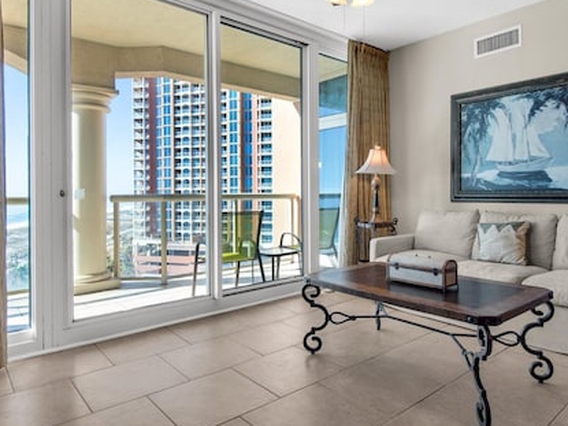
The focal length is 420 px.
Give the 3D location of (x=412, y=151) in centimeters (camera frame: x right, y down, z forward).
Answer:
(147, -70, 473)

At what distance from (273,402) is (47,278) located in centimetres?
177

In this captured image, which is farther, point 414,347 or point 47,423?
point 414,347

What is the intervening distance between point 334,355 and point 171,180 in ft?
7.61

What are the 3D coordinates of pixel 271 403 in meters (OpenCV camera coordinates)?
(-0.06, 0.96, 2.14)

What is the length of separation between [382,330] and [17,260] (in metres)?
2.59

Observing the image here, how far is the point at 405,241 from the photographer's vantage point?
4.18 meters

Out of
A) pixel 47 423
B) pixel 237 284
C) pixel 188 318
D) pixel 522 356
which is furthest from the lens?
pixel 237 284

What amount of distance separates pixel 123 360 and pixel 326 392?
1341mm

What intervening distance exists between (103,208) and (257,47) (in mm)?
2230

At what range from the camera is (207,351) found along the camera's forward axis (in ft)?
9.40

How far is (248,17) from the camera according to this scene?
12.7 feet

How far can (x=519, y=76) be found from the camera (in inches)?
148

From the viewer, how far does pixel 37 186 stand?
2837mm

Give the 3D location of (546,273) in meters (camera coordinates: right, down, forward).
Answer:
(1.91, 0.44, 2.97)

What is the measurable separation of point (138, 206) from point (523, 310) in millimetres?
3432

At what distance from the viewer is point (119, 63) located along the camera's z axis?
13.1 feet

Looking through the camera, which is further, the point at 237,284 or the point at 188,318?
the point at 237,284

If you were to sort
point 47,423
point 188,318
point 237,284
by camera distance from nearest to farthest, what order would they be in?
point 47,423 < point 188,318 < point 237,284

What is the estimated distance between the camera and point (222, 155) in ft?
12.4

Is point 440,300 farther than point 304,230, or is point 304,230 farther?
point 304,230

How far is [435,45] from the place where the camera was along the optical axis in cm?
445

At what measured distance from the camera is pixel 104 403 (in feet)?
7.19
